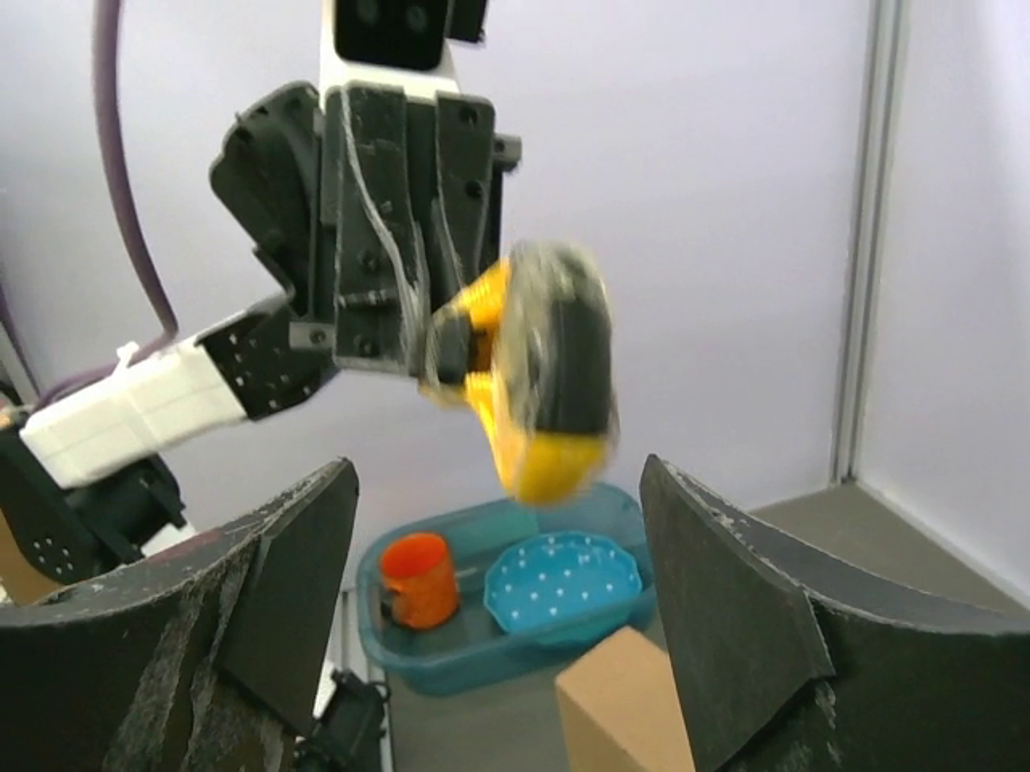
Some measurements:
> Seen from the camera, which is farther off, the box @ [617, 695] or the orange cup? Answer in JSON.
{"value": "orange cup"}
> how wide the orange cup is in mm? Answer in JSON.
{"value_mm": 86}
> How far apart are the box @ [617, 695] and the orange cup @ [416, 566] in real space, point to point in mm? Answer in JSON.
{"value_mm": 478}
